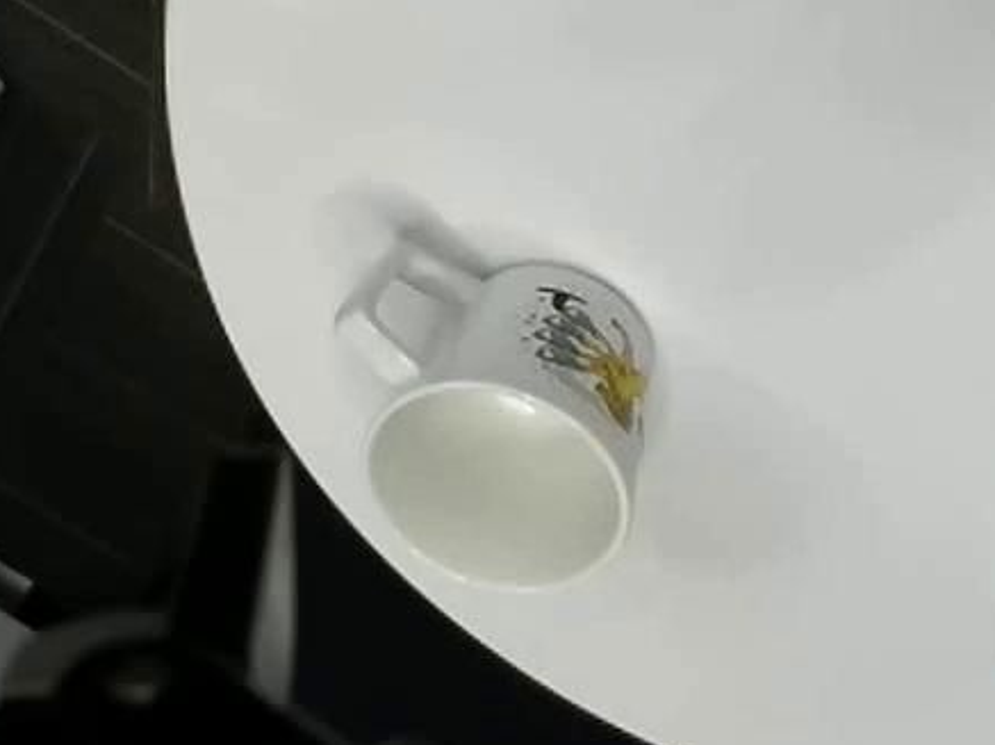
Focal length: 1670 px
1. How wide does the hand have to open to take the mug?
approximately 3.4 in
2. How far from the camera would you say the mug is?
approximately 21.9 in
